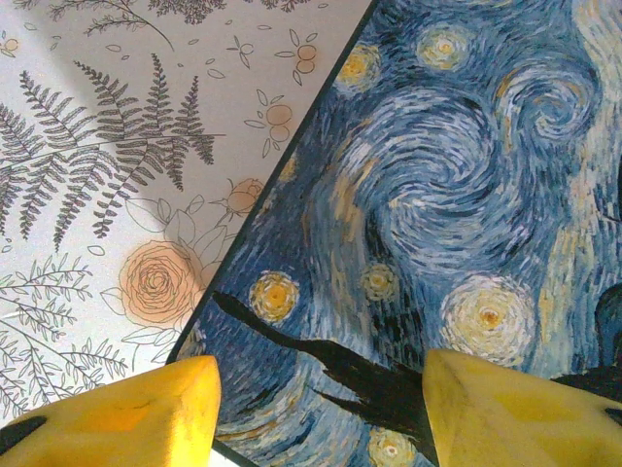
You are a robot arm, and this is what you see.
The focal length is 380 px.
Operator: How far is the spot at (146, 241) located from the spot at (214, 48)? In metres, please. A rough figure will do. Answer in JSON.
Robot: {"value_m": 0.11}
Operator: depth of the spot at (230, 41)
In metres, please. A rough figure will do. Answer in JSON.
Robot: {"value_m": 0.20}
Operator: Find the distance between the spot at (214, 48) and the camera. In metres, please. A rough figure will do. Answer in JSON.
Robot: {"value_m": 0.20}
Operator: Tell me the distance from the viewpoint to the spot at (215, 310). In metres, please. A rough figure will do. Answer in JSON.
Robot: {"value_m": 0.10}
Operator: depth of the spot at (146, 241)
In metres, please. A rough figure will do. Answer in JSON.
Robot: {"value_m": 0.18}
